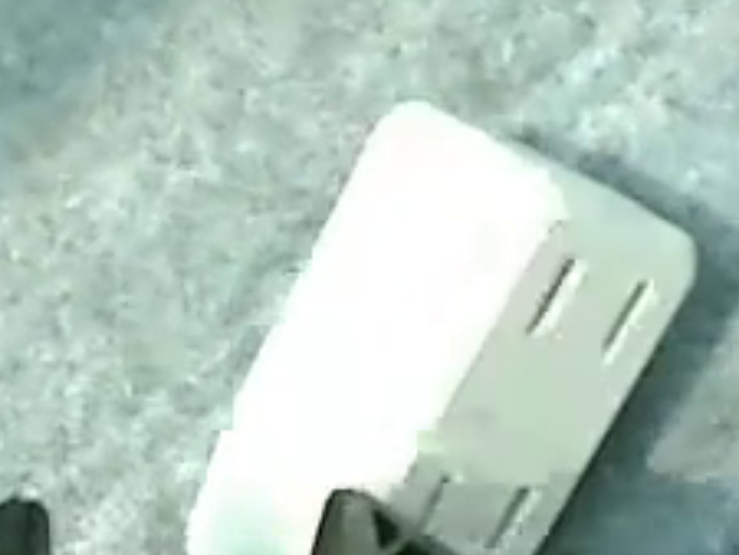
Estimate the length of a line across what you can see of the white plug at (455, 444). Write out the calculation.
Real span ≈ 3.4 cm
Endpoints: (263, 345), (566, 501)
Apparent span = sqrt((566 - 263)^2 + (501 - 345)^2) = 341 px
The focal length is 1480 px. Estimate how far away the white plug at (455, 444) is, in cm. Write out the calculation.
Depth = focal length * real span / apparent span = 1480 * 3.4 / 341 = 14.8 cm
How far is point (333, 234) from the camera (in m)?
0.151
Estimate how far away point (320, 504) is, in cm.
14.7
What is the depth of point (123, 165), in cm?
15.8
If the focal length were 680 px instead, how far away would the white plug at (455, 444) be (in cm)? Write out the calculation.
Depth = focal length * real span / apparent span = 680 * 3.4 / 341 = 6.8 cm
